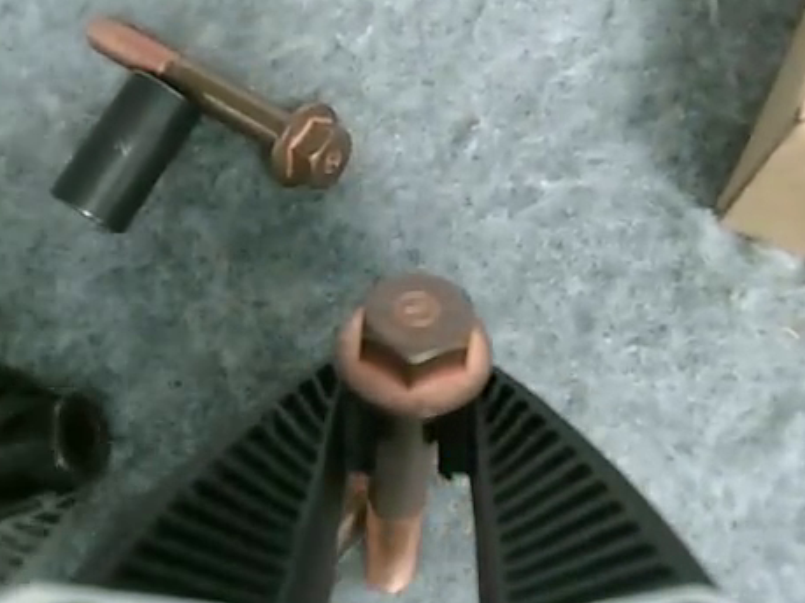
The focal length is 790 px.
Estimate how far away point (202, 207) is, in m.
0.181
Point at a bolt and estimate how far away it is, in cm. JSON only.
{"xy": [306, 141], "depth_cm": 16.9}
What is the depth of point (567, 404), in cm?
16.0
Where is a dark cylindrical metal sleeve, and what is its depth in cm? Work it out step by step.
Position in the image: (107, 183)
Edges: (84, 214), (169, 88)
Span in pixels = sqrt((169 - 84)^2 + (214 - 88)^2) = 152 px
True span ≈ 3.3 cm
Depth = focal length * true span / span in pixels = 790 * 3.3 / 152 = 17.2 cm
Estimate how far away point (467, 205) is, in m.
0.175
